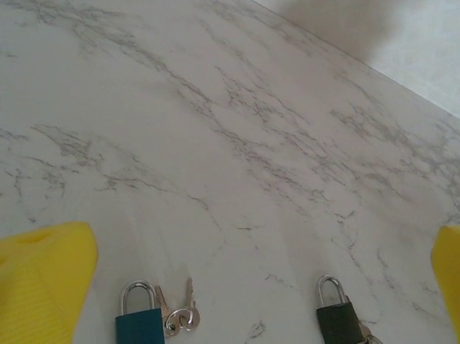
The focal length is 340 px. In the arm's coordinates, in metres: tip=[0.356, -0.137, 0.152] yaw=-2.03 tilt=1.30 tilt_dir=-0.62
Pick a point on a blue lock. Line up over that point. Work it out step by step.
Blue lock: at (140, 323)
Where the gripper would land: (142, 330)
Gap right in the picture ~ -0.002 m
Gap up in the picture ~ 0.004 m
Picture right, in the arm's axes = (cos(yaw), sin(yaw)) = (cos(-2.03), sin(-2.03)) = (-0.443, -0.896)
Picture up, in the arm's axes = (-sin(yaw), cos(yaw)) = (0.896, -0.443)
Move = gap right * picture right + gap up * picture up = -0.002 * (-0.443, -0.896) + 0.004 * (0.896, -0.443) = (0.004, 0.000) m
Target = tip + move = (0.356, -0.137) + (0.004, 0.000) = (0.360, -0.137) m
Distance to move = sqrt(0.004**2 + 0.000**2) = 0.004 m
Lined up already (within 0.02 m)? 0.004 < 0.02, so yes
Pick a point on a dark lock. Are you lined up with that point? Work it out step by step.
Dark lock: at (339, 320)
Where the gripper would land: (142, 330)
Gap right in the picture ~ 0.138 m
Gap up in the picture ~ 0.024 m
Picture right, in the arm's axes = (cos(yaw), sin(yaw)) = (cos(-2.03), sin(-2.03)) = (-0.443, -0.896)
Picture up, in the arm's axes = (-sin(yaw), cos(yaw)) = (0.896, -0.443)
Move = gap right * picture right + gap up * picture up = 0.138 * (-0.443, -0.896) + 0.024 * (0.896, -0.443) = (-0.040, -0.134) m
Target = tip + move = (0.356, -0.137) + (-0.040, -0.134) = (0.316, -0.271) m
Distance to move = sqrt((-0.040)**2 + (-0.134)**2) = 0.140 m
Lined up (within 0.02 m)? 0.140 >= 0.02, so no
